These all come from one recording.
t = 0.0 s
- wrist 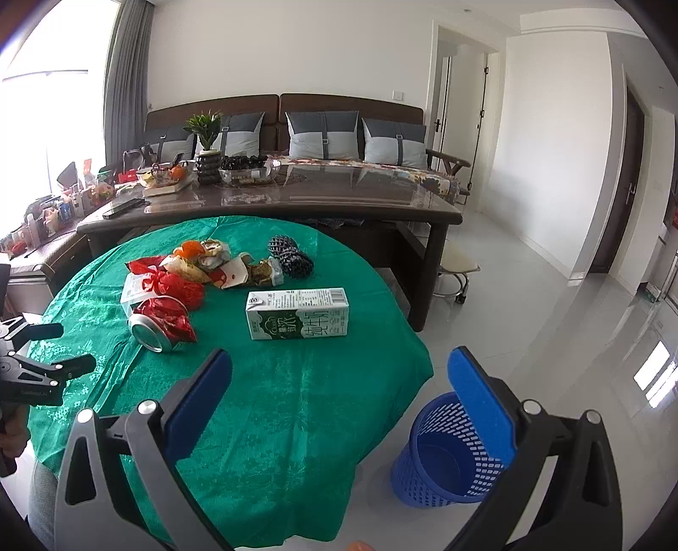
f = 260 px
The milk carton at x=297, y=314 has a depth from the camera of two hundred ninety millimetres.
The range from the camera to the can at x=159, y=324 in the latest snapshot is two hundred thirty-six millimetres.
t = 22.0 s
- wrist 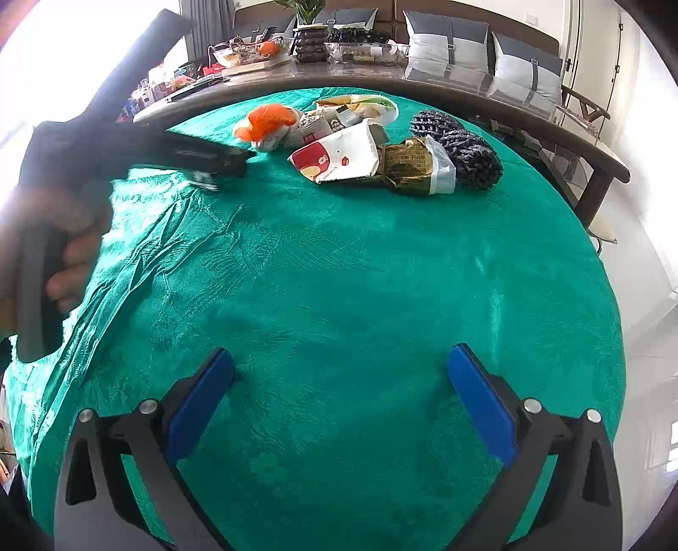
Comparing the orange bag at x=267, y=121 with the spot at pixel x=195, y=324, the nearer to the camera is the spot at pixel x=195, y=324.
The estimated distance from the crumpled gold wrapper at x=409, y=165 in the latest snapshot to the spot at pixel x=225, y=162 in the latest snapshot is one hundred twenty millimetres.
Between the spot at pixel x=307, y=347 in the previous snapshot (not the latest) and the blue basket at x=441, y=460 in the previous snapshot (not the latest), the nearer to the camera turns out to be the spot at pixel x=307, y=347 in the previous snapshot (not the latest).
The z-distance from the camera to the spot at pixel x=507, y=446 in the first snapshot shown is fifty-seven millimetres.
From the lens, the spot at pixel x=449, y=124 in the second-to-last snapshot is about two thousand seven hundred fifteen millimetres away.
